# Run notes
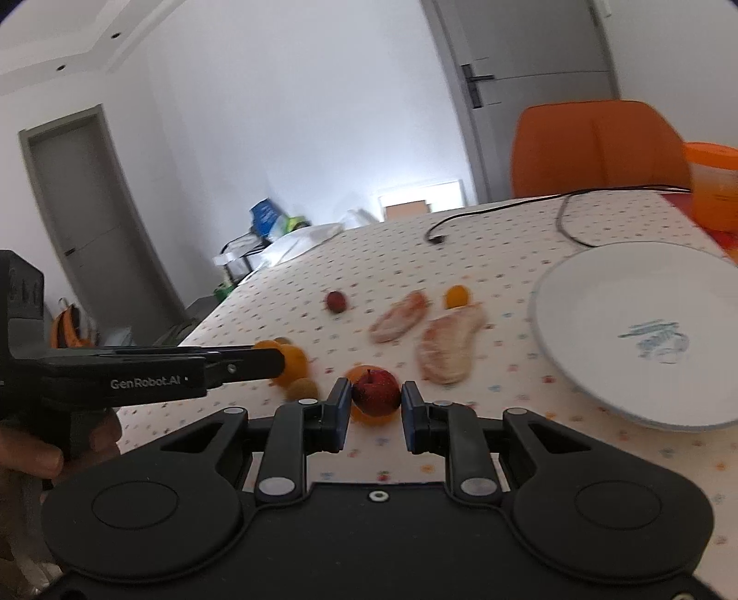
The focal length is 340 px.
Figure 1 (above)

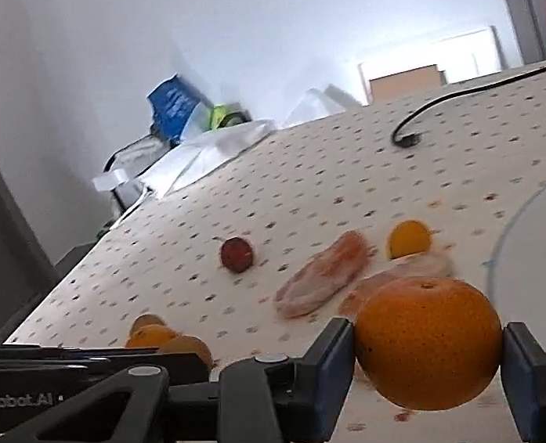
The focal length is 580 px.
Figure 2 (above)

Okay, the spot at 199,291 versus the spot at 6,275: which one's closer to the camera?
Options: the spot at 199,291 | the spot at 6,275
the spot at 199,291
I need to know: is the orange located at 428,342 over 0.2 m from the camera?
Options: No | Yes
No
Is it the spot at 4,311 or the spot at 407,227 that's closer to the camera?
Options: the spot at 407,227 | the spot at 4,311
the spot at 407,227
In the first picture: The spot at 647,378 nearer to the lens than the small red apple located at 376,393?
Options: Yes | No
No
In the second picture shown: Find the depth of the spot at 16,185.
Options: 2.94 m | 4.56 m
2.94 m
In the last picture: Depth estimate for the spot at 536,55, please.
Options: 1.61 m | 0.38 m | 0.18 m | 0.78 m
1.61 m
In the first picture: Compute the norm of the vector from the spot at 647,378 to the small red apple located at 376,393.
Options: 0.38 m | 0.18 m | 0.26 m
0.18 m
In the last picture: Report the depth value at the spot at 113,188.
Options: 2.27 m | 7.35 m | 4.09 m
2.27 m
